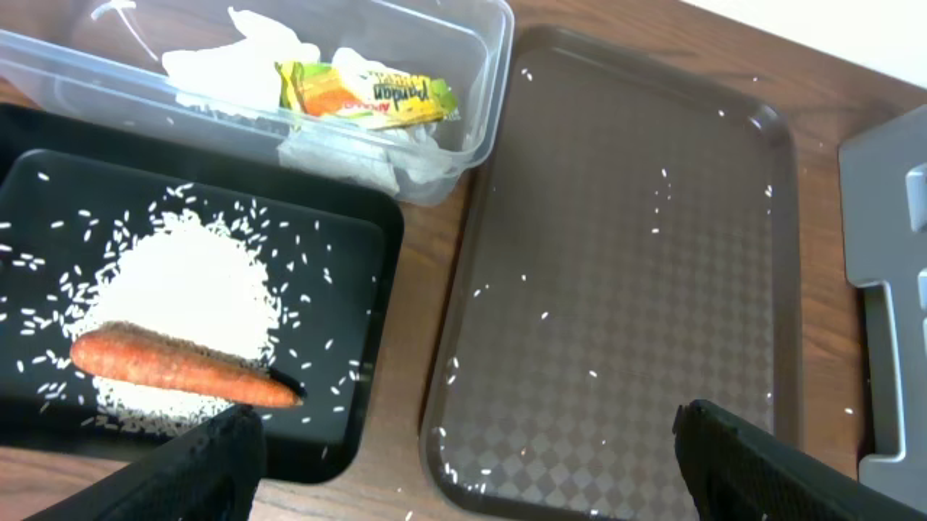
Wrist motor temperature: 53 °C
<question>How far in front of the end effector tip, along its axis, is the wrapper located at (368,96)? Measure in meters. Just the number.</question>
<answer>0.28</answer>
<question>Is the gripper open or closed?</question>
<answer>The gripper is open, with its two fingers well apart.</answer>
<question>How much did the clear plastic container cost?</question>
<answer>The photo can't show what the container cost, so I can't tell.</answer>
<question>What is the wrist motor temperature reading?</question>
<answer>The wrist motor temperature reads 53 °C.</answer>
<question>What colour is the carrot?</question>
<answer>The carrot is orange.</answer>
